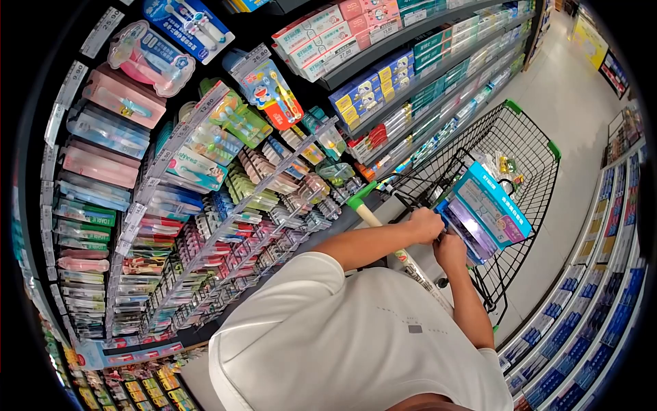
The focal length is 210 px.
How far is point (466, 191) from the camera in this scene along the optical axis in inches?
17.52

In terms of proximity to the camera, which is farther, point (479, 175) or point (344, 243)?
point (479, 175)

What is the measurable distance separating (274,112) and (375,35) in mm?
312

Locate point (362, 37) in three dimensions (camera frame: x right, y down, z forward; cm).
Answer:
(6.5, -39.0, 35.6)

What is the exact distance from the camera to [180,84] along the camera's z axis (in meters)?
0.271

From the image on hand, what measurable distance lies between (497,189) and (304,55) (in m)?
0.509

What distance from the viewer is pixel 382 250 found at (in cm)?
40.8

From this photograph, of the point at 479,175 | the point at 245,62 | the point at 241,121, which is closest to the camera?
the point at 245,62

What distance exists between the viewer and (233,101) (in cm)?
39.8

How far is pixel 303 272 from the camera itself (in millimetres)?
259

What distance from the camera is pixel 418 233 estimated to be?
1.469 feet

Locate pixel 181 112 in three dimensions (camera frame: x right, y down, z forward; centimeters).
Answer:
(-38.2, -24.3, 38.5)

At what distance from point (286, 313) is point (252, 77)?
41.9 centimetres

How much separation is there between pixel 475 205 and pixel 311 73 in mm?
500

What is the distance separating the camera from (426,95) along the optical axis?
0.735 meters

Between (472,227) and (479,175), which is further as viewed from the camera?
(472,227)

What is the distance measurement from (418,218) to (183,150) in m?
0.595

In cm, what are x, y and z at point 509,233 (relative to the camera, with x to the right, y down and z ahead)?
(42.2, 5.8, 37.0)

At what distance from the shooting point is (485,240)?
449mm

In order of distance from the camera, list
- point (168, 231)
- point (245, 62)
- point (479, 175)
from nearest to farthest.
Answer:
point (245, 62) → point (479, 175) → point (168, 231)

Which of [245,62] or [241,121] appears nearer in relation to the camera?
[245,62]

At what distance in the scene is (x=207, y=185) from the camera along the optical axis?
518mm

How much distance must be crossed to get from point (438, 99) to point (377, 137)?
0.408 metres
